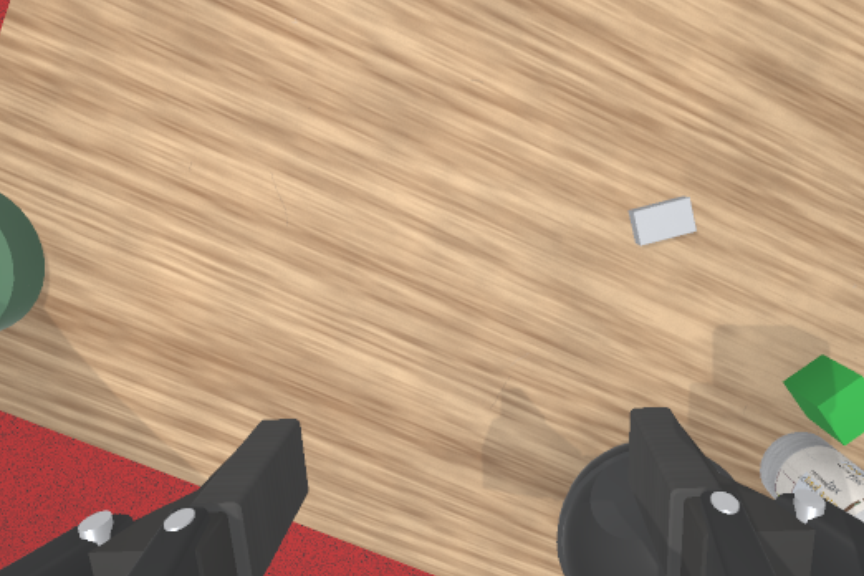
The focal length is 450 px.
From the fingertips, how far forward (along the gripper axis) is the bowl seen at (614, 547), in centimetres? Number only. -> 13.6
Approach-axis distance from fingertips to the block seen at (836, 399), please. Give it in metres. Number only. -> 0.123
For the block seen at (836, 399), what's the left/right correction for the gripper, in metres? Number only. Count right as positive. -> 0.194
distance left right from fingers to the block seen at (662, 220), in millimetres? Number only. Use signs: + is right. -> 100
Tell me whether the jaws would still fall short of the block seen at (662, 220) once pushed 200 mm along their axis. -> no
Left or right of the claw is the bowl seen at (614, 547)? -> right
